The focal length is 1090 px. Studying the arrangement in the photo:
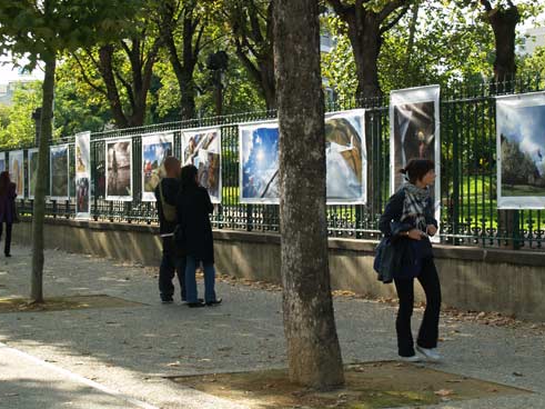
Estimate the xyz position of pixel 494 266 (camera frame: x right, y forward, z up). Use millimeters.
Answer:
(2500, 12257, -694)

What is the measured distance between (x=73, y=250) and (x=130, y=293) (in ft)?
32.6

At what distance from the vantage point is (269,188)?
666 inches

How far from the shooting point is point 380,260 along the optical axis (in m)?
9.31

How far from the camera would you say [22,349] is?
1014cm

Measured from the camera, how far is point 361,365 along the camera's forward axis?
906 cm

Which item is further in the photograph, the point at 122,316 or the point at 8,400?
the point at 122,316

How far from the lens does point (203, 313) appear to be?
506 inches

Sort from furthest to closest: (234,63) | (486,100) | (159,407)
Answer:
(234,63)
(486,100)
(159,407)

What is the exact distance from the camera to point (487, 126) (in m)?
12.7

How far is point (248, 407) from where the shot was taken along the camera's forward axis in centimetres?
736

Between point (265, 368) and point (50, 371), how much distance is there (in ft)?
5.71

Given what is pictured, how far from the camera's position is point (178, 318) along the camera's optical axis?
40.9 feet

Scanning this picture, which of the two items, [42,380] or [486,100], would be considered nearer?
[42,380]

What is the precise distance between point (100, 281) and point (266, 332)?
6928mm

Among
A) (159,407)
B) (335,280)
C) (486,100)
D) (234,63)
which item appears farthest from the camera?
(234,63)

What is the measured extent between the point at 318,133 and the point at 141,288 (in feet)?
28.8

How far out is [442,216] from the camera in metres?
13.4

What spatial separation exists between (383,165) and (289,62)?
22.0 ft

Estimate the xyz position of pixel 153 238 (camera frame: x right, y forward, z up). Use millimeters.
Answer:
(-2222, 20406, -633)

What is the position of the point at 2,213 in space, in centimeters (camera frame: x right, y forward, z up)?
(-584, 2365, -20)

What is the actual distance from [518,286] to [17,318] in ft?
18.7

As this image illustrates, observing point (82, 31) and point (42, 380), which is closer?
point (42, 380)
